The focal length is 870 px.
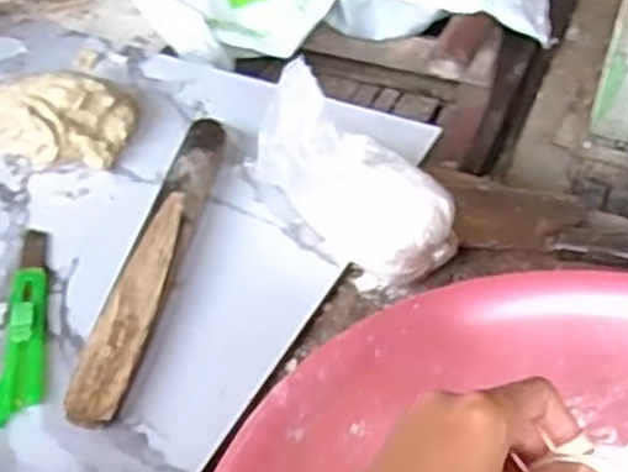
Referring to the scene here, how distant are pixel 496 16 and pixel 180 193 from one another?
0.738m

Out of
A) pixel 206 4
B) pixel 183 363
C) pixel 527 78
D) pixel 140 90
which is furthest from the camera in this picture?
pixel 527 78

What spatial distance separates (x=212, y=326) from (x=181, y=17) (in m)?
0.765

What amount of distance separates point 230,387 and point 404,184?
194 mm

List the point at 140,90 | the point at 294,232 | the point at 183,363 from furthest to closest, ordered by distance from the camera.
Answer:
the point at 140,90 > the point at 294,232 > the point at 183,363

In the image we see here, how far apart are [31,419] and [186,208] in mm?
203

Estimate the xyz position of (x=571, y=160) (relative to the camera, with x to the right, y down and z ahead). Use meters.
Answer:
(0.317, -0.093, 1.070)

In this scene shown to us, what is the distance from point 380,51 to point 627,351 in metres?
0.944

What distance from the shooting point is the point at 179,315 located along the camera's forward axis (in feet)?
2.086

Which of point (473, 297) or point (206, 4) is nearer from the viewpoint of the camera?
point (473, 297)

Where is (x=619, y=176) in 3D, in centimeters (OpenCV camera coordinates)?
(37.4, -7.3, 106.2)

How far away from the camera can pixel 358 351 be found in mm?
468

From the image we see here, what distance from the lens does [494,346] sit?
500 mm

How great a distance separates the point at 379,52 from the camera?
4.504ft

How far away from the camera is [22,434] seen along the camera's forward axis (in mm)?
554

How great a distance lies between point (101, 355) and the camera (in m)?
0.571

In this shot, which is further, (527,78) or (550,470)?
(527,78)

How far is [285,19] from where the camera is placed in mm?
1287

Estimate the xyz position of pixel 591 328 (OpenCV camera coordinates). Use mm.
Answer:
(160, 53, 499)

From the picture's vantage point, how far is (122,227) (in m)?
0.699

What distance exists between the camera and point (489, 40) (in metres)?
1.273

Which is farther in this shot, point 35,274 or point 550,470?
point 35,274

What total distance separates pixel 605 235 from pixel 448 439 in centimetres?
41.2
